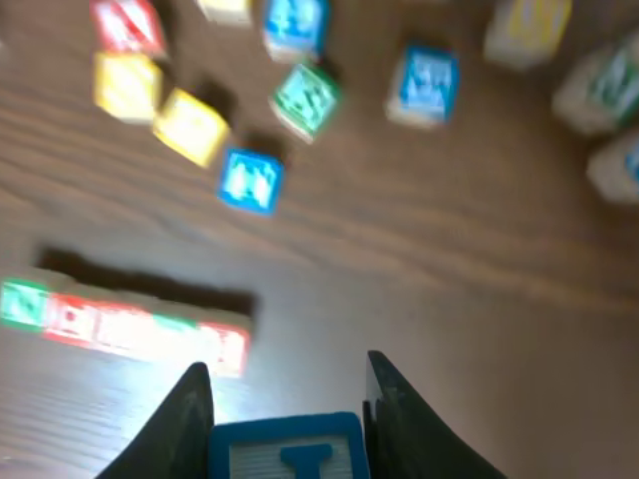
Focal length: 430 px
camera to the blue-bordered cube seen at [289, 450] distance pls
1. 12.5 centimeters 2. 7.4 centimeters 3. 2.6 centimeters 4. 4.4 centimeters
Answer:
2.
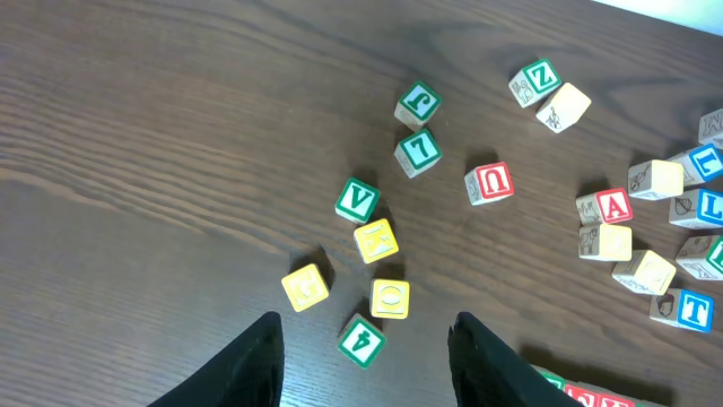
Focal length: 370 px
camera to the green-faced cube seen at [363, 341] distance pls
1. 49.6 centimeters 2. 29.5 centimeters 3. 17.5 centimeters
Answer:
2.
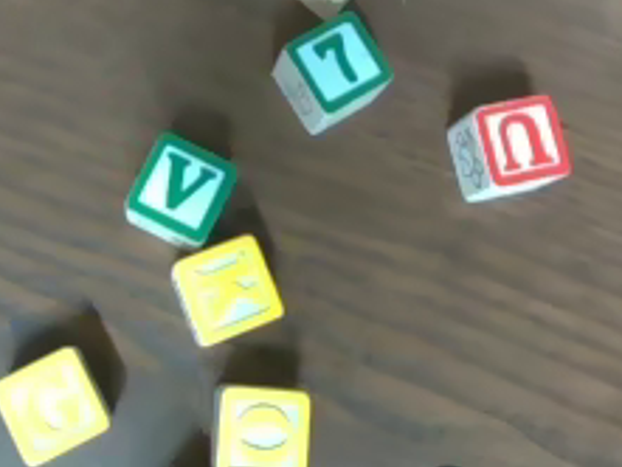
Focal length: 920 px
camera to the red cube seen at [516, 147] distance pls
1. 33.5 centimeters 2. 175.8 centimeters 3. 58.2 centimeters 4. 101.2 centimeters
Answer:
1.
